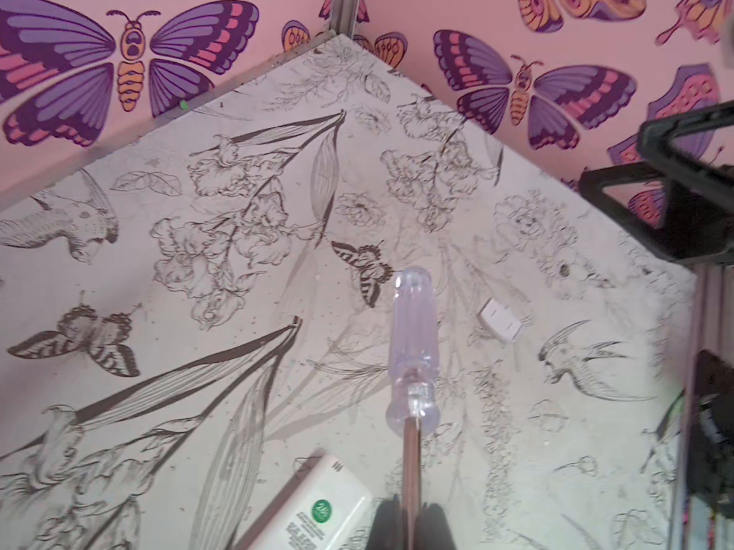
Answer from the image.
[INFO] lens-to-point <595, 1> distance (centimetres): 54.7
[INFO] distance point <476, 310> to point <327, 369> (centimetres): 19.0
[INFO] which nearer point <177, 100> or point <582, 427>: point <582, 427>
